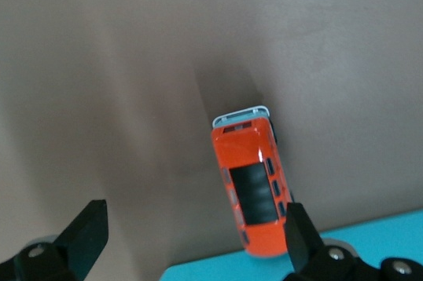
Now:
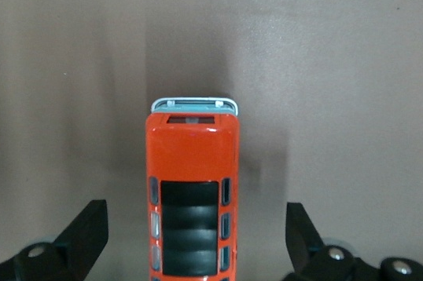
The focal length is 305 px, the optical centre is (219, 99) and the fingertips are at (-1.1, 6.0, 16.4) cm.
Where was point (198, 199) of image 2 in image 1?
[254, 175]
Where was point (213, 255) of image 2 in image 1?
[273, 207]
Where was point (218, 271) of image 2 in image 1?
[279, 217]
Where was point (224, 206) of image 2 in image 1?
[271, 176]
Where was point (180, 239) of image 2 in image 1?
[250, 202]
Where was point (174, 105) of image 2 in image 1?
[226, 120]
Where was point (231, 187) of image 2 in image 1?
[273, 163]
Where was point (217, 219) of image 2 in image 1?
[269, 184]
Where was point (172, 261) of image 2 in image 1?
[249, 216]
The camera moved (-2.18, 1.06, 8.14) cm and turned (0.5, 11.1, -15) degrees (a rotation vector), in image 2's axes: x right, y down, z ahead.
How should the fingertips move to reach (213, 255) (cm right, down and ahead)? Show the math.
Same point in image 1: (273, 207)
Lens distortion: small
With the camera's turn undone = (273, 207) rotated by (-0.5, -11.1, 15) degrees = (184, 212)
Parallax in y = 212 - 255 = -43 px
Pixels from centre = 212 - 99 = 113 px
Depth = (focal length * move down - pixels from centre * move ahead) / parallax = (305 * 1.06 - 113 * 8.14) / (-43) = (323.3 - 919.82) / (-43) = -596.52 / (-43) = 13.9 cm
Right of the camera = (x - centre x) * depth / focal length = (213 - 219) * 13.9 / 305 = -0.3 cm
Down from the camera = (y - centre y) * depth / focal length = (255 - 99) * 13.9 / 305 = 7.1 cm
From the fingertips = (right, down, depth) - fingertips = (-0.3, 7.1, 13.9) - (-1.1, 6.0, 16.4) = (0.8, 1.1, -2.5) cm
Between the fingers? maybe
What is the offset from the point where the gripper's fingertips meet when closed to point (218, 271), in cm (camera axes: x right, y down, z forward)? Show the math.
Same point in image 1: (279, 217)
Lens distortion: small
With the camera's turn undone = (279, 217) rotated by (-0.5, -11.1, 15) degrees = (187, 223)
Parallax in y = 223 - 271 = -48 px
Pixels from centre = 223 - 99 = 124 px
Depth = (focal length * move down - pixels from centre * move ahead) / parallax = (305 * 1.06 - 124 * 8.14) / (-48) = (323.3 - 1009.36) / (-48) = -686.06 / (-48) = 14.3 cm
Right of the camera = (x - centre x) * depth / focal length = (218 - 219) * 14.3 / 305 = 0.0 cm
Down from the camera = (y - centre y) * depth / focal length = (271 - 99) * 14.3 / 305 = 8.1 cm
From the fingertips = (right, down, depth) - fingertips = (0.0, 8.1, 14.3) - (-1.1, 6.0, 16.4) = (1.1, 2.1, -2.1) cm
Between the fingers? no
